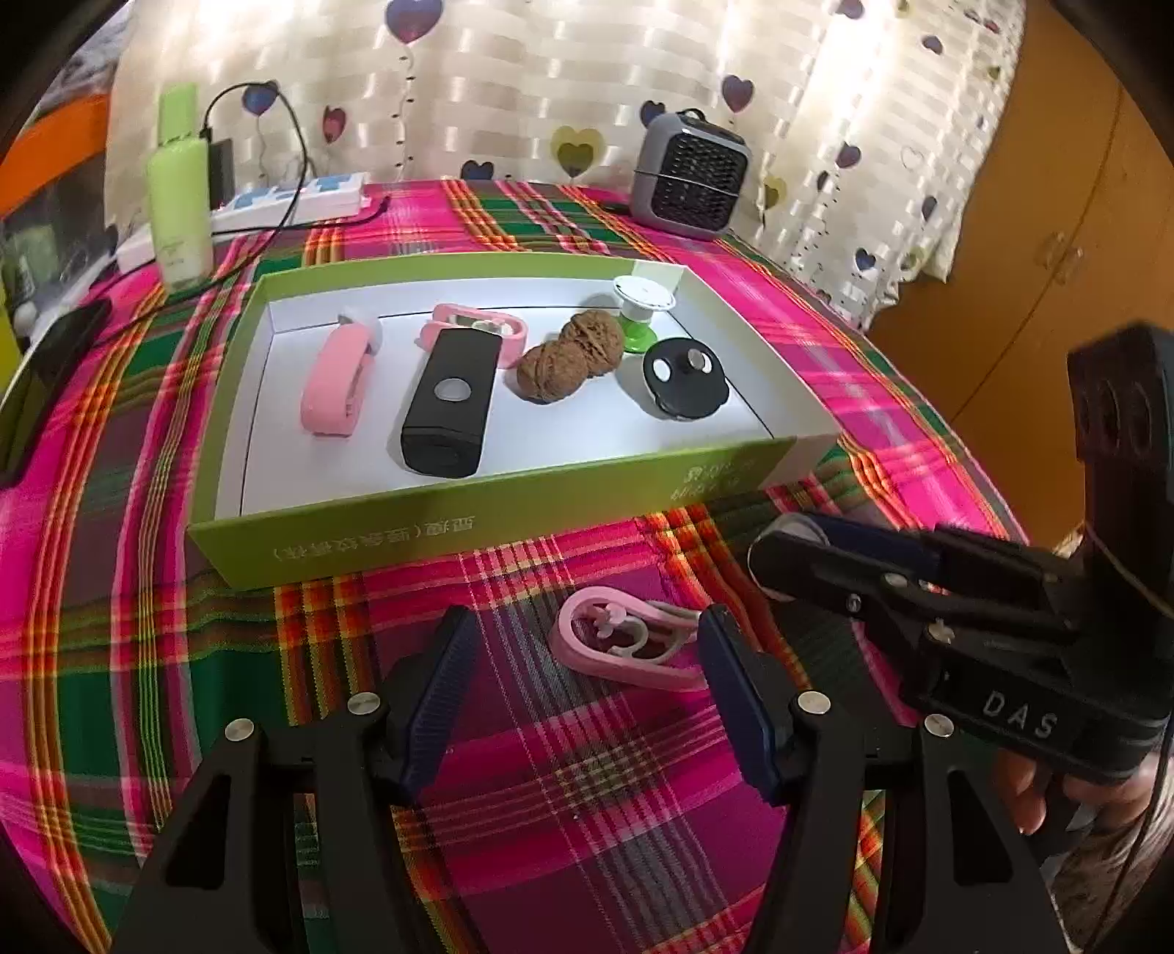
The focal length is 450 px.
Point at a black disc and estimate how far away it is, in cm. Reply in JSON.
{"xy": [687, 379], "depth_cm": 19.9}
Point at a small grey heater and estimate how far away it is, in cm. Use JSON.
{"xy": [690, 173], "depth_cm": 35.2}
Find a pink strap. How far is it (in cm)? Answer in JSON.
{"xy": [334, 379], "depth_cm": 14.0}
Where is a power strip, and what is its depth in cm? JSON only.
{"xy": [322, 203], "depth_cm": 27.1}
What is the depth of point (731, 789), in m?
0.11
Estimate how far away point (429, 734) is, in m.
0.08
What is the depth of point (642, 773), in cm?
10.9
